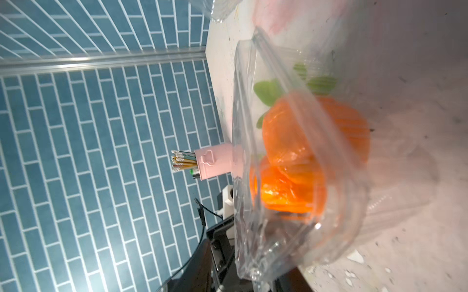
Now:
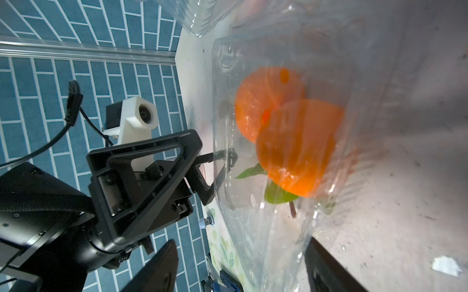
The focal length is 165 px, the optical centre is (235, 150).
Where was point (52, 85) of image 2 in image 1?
[111, 89]
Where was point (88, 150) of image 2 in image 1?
[139, 141]
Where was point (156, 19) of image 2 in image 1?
[187, 16]
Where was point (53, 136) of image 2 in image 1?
[114, 131]
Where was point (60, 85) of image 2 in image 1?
[117, 89]
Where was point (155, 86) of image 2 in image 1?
[189, 81]
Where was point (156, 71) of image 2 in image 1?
[190, 67]
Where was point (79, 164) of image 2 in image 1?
[133, 154]
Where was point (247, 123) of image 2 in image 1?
moved
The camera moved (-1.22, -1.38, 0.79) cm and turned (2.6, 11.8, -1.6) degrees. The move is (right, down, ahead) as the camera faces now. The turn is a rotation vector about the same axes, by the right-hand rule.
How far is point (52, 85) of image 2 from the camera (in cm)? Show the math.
Same point in image 1: (111, 89)
Lens distortion: small
With the camera's turn undone = (111, 89) rotated by (-2.6, -11.8, 1.6) degrees = (52, 81)
Shift in y = 81 - 85 = -4 px, too small to triangulate
Depth by eye ≈ 47.2 cm
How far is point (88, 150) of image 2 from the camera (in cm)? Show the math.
Same point in image 1: (139, 141)
Lens distortion: small
With the camera's turn undone = (139, 141) rotated by (-2.6, -11.8, 1.6) degrees = (87, 144)
Shift in y = 144 - 150 = -6 px, too small to triangulate
Depth by eye ≈ 50.5 cm
